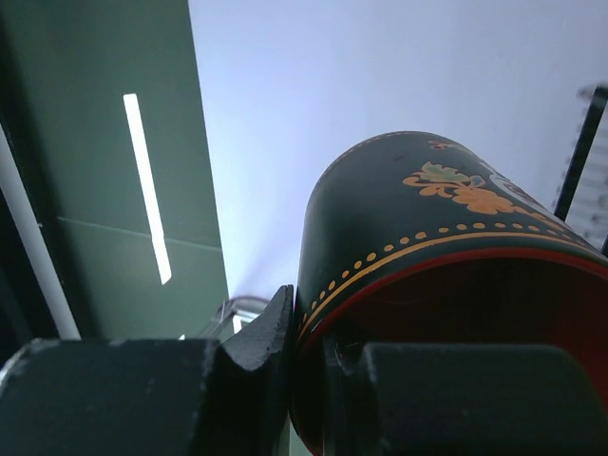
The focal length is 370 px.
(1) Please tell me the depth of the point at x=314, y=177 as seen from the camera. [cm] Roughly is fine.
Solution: 78 centimetres
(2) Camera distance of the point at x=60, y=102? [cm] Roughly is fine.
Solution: 106 centimetres
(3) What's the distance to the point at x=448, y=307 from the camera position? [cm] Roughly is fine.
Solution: 17 centimetres
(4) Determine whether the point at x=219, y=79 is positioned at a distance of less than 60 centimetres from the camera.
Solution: no
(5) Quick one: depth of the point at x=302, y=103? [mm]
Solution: 717 millimetres
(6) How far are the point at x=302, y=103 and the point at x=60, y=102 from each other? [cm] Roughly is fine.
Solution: 81 centimetres
